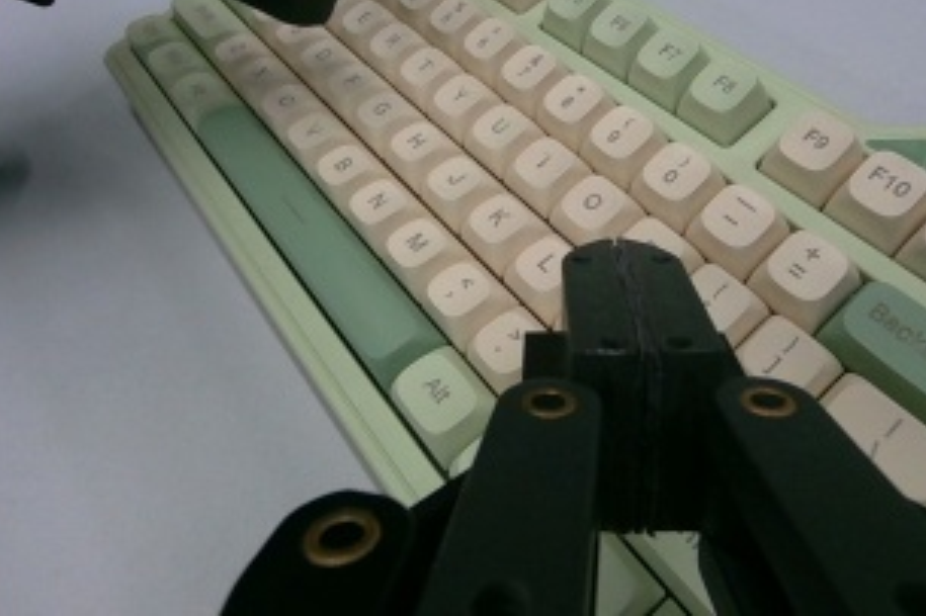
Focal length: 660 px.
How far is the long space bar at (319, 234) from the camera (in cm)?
16.5
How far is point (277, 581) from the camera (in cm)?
5.0
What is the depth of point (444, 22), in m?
0.204
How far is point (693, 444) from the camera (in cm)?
7.5
